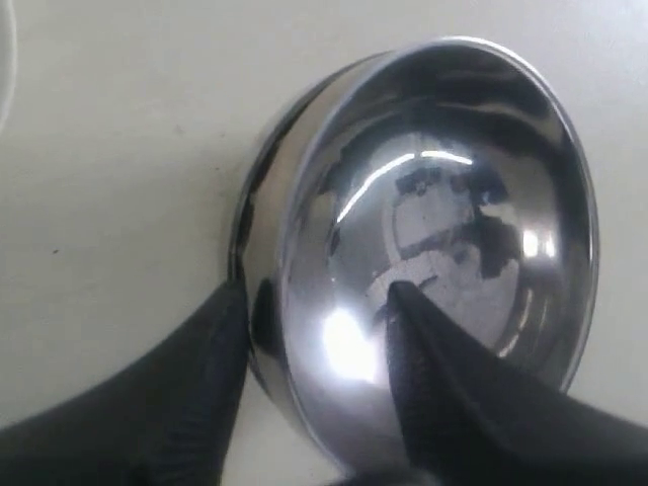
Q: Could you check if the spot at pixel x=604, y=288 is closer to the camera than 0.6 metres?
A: yes
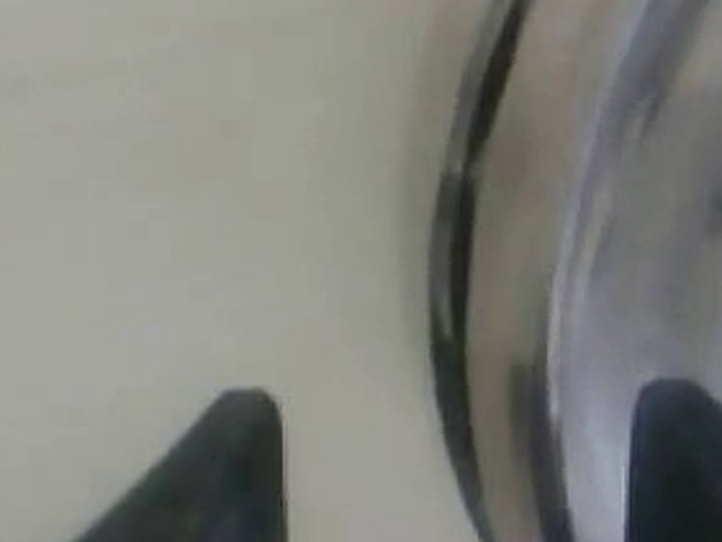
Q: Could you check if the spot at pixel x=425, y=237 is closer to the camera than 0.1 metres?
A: no
